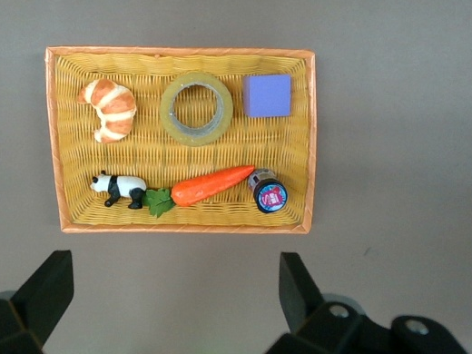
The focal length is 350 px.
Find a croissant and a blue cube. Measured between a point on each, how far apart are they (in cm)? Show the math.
Croissant: pixel (113, 102), depth: about 52.5 cm
Blue cube: pixel (266, 93), depth: about 51.5 cm
Difference across the image: about 22.6 cm
Depth difference = 52.5 - 51.5 = 1.0 cm
Distance = sqrt(difference across the image^2 + depth difference^2) = sqrt(22.6^2 + 1.0^2) = 22.6 cm
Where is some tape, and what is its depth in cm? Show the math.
Location: (193, 136)
Edges: (160, 109), (232, 109)
Apparent size = 232 - 160 = 72 px
Actual size: about 10.9 cm
Depth = focal length * actual size / apparent size = 350 * 10.9 / 72 = 53.0 cm
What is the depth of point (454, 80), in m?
0.58
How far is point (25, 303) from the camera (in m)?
0.11
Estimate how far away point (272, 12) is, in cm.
56.2
